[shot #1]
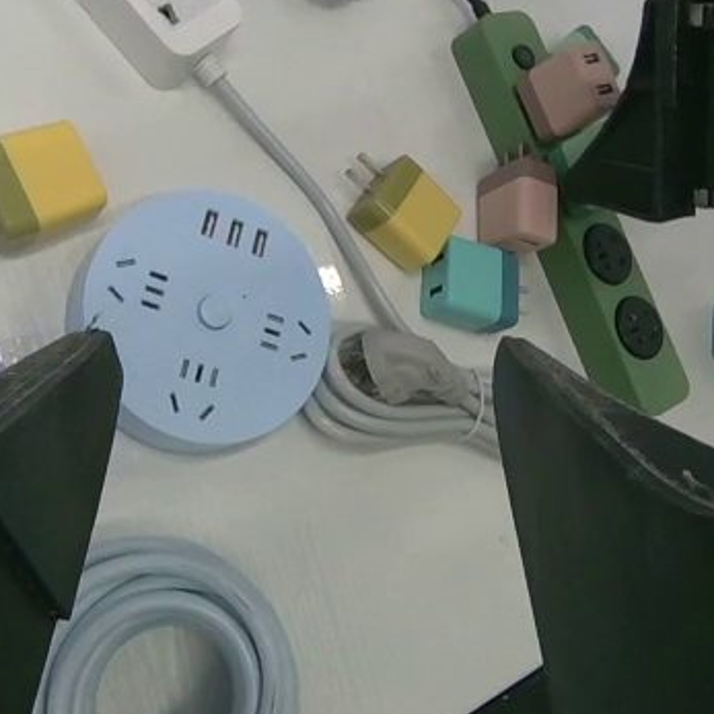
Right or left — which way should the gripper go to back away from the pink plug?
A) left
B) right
A)

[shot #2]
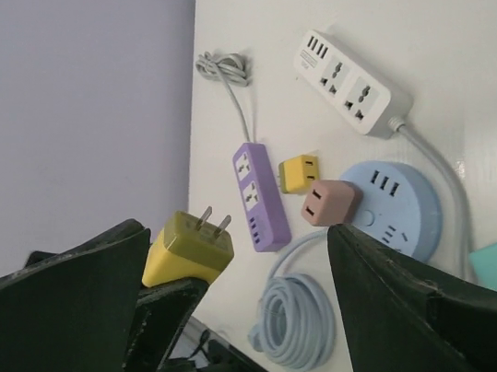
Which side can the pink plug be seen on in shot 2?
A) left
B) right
B)

